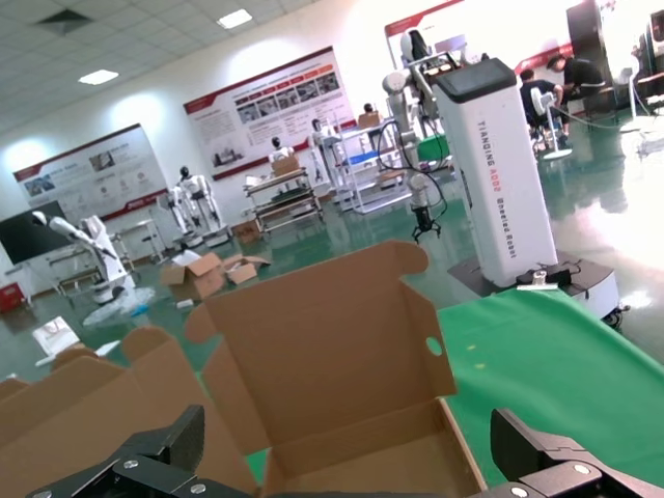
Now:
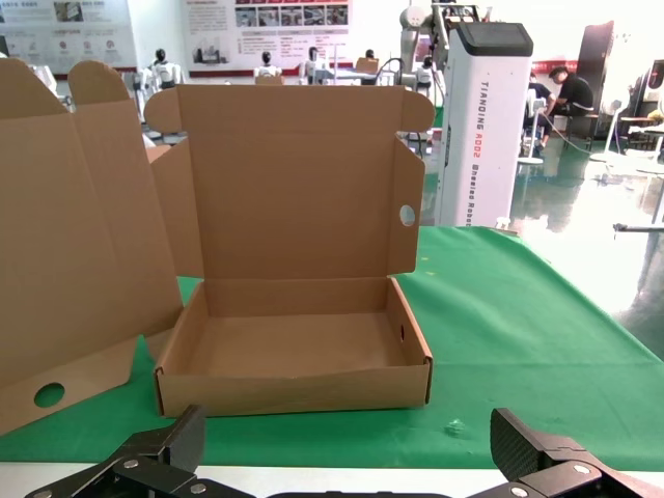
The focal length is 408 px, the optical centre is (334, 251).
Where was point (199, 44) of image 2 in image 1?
[215, 149]
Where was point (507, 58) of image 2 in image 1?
[495, 94]
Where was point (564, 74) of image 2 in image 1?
[562, 61]
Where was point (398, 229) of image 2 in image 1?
[431, 358]
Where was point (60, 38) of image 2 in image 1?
[100, 185]
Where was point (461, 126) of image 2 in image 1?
[472, 168]
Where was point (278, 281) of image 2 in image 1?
[337, 431]
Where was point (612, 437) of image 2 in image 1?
out of view
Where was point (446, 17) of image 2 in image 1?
[424, 72]
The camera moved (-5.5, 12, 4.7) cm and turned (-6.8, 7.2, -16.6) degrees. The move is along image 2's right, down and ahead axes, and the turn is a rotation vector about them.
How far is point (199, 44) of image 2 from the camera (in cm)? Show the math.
Match in image 1: (215, 149)
Lens distortion: small
With the camera's turn undone = (215, 149) rotated by (6.8, -7.2, 16.6) degrees = (196, 50)
Disparity in y = 50 - 44 = 6 px, too small to triangulate
Depth by eye: about 625.8 cm
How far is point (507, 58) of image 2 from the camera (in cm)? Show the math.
Match in image 1: (495, 94)
Lens distortion: small
With the camera's turn undone = (495, 94) rotated by (6.8, -7.2, 16.6) degrees = (489, 92)
Disparity in y = 92 - 58 = 34 px
Pixels from centre = 92 - 251 = -159 px
Depth = (focal length * move down - pixels from centre * move ahead) / disparity = (408 * 12 - (-159) * 4.7) / 34 = (4896 - (-747.3)) / 34 = 5643.3 / 34 = 166.0 cm
